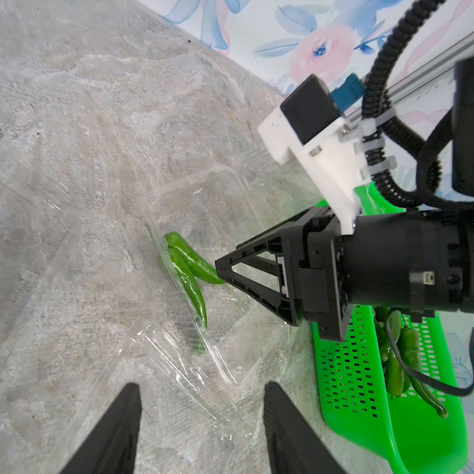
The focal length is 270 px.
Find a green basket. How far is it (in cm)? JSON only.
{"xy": [379, 427], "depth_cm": 27.3}
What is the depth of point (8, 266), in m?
0.193
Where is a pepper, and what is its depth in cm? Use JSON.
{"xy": [199, 265], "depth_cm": 26.7}
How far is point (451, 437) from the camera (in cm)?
38.0
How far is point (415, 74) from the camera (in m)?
0.589
